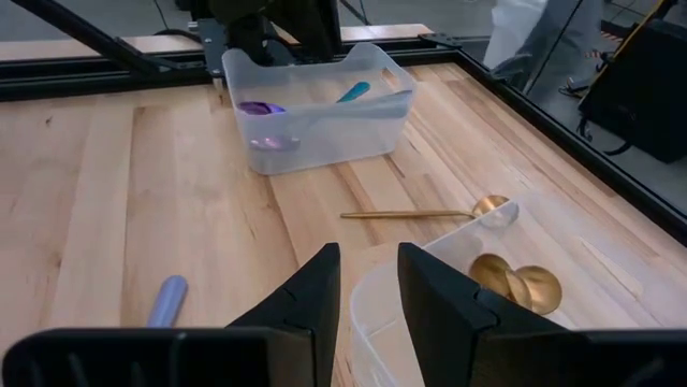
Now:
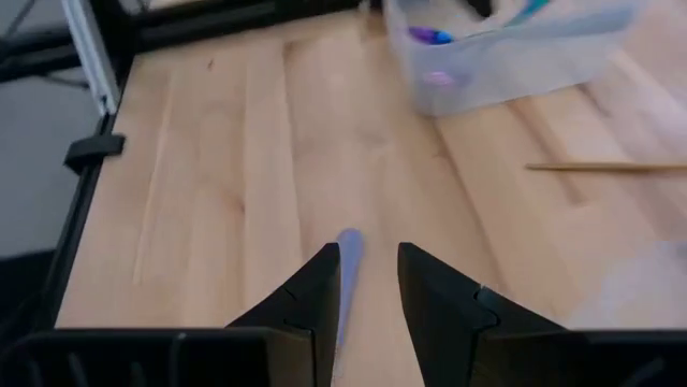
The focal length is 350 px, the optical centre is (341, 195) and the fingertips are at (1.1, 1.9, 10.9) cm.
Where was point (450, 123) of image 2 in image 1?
[280, 180]
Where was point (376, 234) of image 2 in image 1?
[201, 280]
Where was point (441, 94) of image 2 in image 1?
[273, 156]
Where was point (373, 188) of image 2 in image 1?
[204, 237]
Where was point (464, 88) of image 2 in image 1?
[293, 153]
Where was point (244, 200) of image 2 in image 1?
[61, 255]
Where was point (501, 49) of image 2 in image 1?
[325, 124]
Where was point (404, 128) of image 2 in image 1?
[240, 185]
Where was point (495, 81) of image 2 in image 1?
[320, 148]
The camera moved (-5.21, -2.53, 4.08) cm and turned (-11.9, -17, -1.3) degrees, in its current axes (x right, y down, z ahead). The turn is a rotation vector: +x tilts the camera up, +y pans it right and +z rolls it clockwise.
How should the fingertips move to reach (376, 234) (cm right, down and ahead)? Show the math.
Same point in image 1: (201, 280)
Lens distortion: small
With the camera's turn undone = (201, 280) rotated by (11.9, 17, 1.3) degrees = (313, 200)
Disparity in x = 313 - 376 = -63 px
Pixels from centre = 313 - 341 = -28 px
Depth = (focal length × move right - pixels from centre × move ahead) / disparity = (350 × (-5.21) - (-28) × 4.08) / (-63) = (-1823.5 - (-114.24)) / (-63) = -1709.26 / (-63) = 27.1 cm
Right of the camera = (x - centre x) × depth / focal length = (376 - 341) × 27.1 / 350 = 2.7 cm
Down from the camera = (y - centre y) × depth / focal length = (234 - 195) × 27.1 / 350 = 3.0 cm
From the fingertips = (right, down, depth) - fingertips = (2.7, 3.0, 27.1) - (1.1, 1.9, 10.9) = (1.6, 1.1, 16.2) cm
Between the fingers? no
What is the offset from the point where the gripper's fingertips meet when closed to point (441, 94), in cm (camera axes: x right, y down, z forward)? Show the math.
Same point in image 1: (273, 156)
Lens distortion: small
With the camera's turn undone = (273, 156) rotated by (11.9, 17, 1.3) degrees = (379, 80)
Disparity in x = 379 - 441 = -62 px
Pixels from centre = 379 - 341 = 38 px
Depth = (focal length × move right - pixels from centre × move ahead) / disparity = (350 × (-5.21) - 38 × 4.08) / (-62) = (-1823.5 - 155.04) / (-62) = -1978.54 / (-62) = 31.9 cm
Right of the camera = (x - centre x) × depth / focal length = (441 - 341) × 31.9 / 350 = 9.1 cm
Down from the camera = (y - centre y) × depth / focal length = (94 - 195) × 31.9 / 350 = -9.2 cm
From the fingertips = (right, down, depth) - fingertips = (9.1, -9.2, 31.9) - (1.1, 1.9, 10.9) = (8.0, -11.1, 21.0) cm
Between the fingers? no
